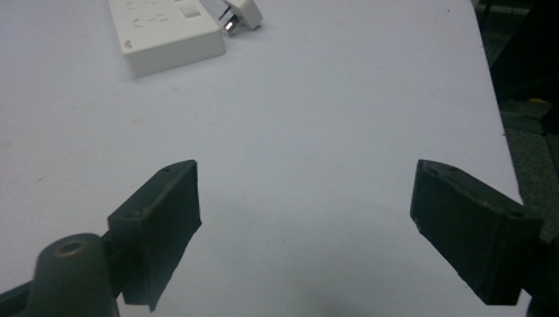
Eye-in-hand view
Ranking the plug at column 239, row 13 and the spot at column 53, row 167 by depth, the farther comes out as the plug at column 239, row 13.
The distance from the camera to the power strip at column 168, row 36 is 9.7 inches.
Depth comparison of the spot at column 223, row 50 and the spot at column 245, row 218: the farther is the spot at column 223, row 50.
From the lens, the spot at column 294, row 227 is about 6.1 inches away.
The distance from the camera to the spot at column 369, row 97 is 8.9 inches.
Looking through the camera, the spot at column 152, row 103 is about 9.0 inches away.
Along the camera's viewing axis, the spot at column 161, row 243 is 2.9 inches out.
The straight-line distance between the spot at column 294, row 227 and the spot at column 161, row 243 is 3.6 inches.
